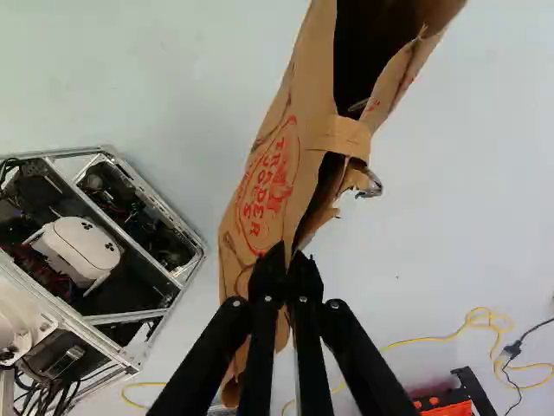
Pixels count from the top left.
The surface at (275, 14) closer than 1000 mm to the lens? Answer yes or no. Yes.
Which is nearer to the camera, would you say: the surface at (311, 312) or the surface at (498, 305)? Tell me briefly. Should be the surface at (311, 312).
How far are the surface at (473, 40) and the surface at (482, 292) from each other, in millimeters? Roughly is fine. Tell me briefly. They're about 1171 mm apart.
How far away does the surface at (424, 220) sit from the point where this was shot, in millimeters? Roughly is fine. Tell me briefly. The depth is 929 mm.
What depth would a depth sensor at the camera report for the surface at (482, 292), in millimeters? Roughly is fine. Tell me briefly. That's 1088 mm.
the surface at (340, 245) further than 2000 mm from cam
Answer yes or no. No.
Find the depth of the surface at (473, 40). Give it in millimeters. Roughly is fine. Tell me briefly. Looks like 678 mm.
